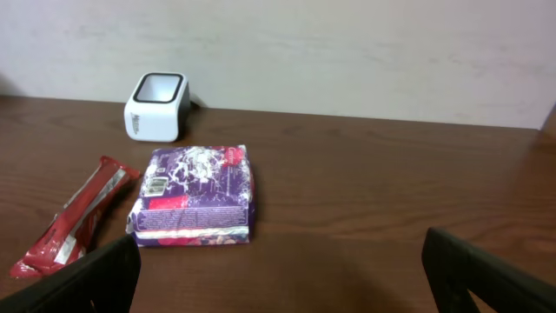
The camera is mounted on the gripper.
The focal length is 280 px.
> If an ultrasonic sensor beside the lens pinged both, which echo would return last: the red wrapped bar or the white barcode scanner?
The white barcode scanner.
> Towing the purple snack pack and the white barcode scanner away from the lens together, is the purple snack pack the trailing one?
Yes.
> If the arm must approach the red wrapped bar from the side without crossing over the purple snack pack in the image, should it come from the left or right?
Left.
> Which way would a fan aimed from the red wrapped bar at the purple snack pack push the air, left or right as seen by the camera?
Right.
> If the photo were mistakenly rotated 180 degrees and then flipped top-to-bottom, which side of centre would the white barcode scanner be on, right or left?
Right.
